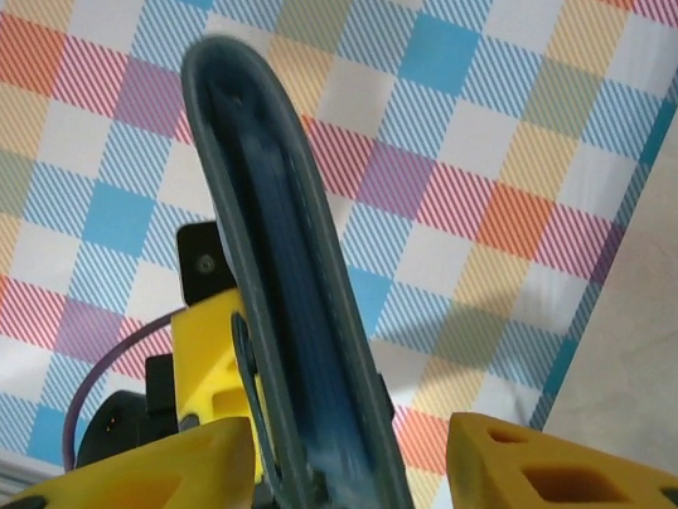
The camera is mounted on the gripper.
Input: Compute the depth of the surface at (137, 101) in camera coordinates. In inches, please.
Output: That's 26.4 inches.
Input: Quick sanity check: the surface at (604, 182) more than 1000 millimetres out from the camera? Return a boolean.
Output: False
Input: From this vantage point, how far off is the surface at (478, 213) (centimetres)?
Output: 68.4 centimetres, roughly.
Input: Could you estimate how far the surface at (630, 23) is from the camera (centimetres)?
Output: 65.1 centimetres, roughly.
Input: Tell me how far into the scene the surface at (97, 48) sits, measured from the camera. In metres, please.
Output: The depth is 0.661 metres.
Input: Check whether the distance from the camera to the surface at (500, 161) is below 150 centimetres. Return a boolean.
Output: True
